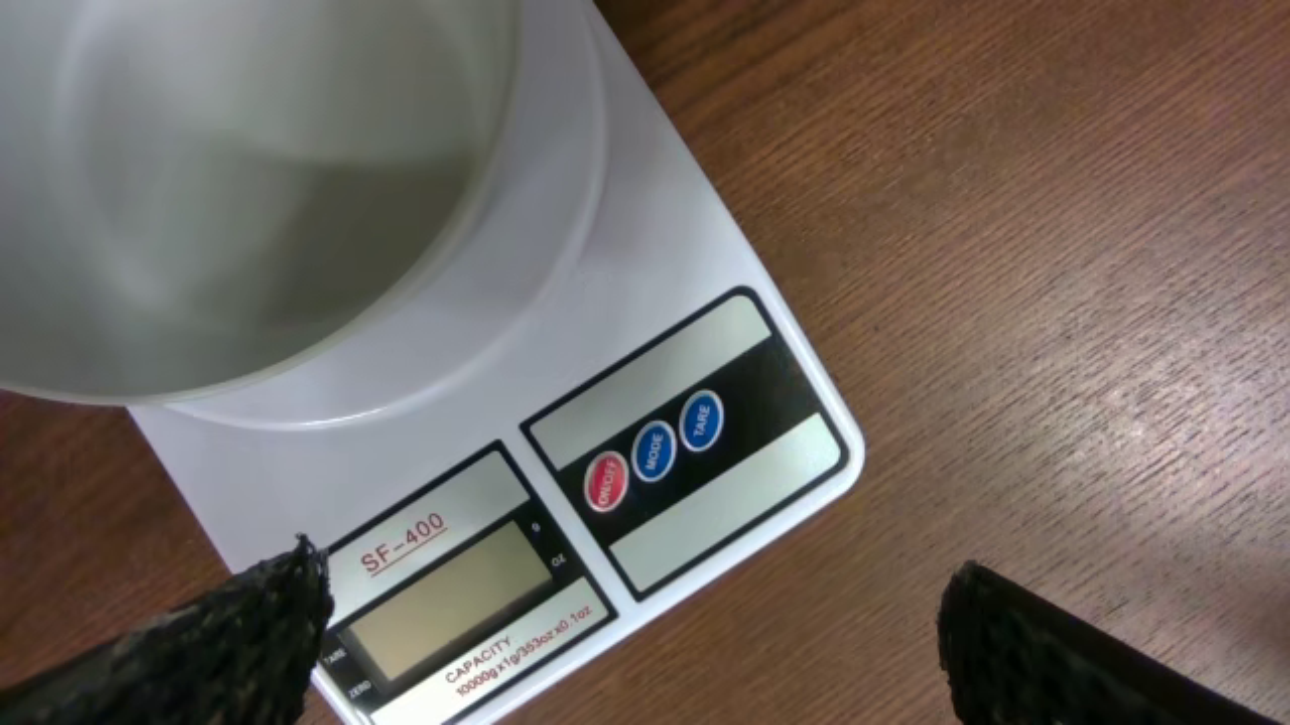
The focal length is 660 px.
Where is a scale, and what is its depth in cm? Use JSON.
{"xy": [549, 446], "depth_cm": 16.5}
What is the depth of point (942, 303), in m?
0.19
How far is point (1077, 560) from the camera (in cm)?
19.0
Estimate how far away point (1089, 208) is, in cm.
19.3
